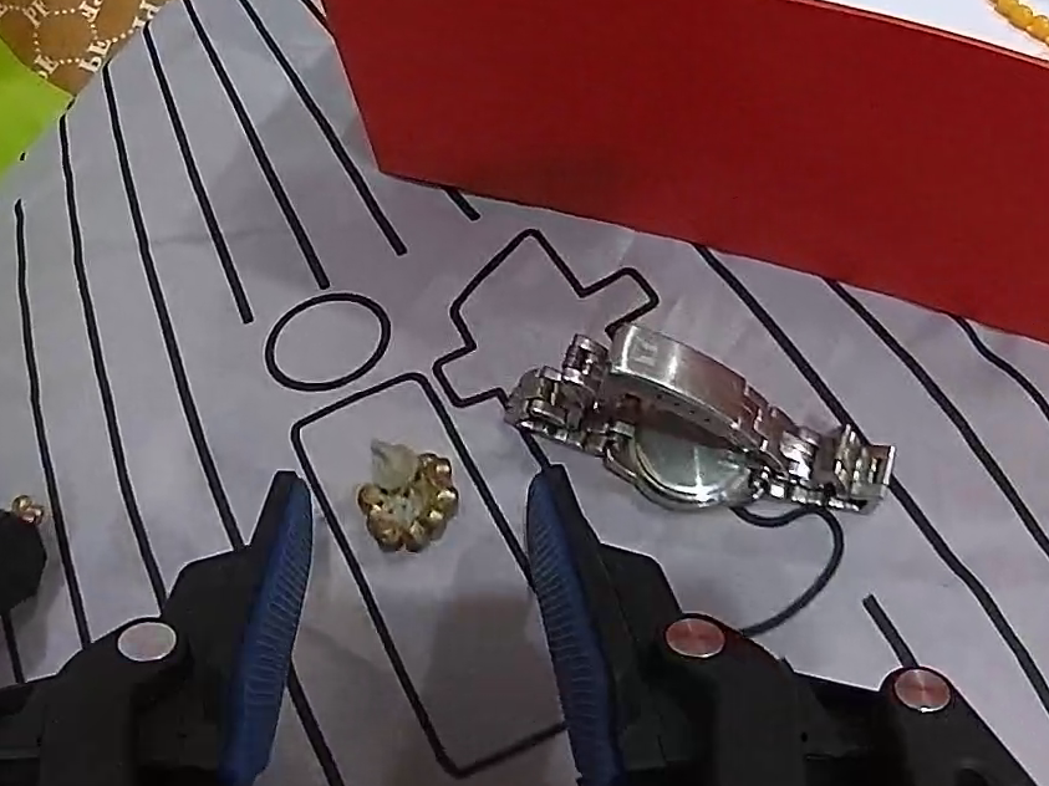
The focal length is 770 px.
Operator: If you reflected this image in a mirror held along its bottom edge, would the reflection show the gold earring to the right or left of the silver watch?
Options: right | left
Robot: left
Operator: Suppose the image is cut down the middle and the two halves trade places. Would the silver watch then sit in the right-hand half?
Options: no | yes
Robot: no
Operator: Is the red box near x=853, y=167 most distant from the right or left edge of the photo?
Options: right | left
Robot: left
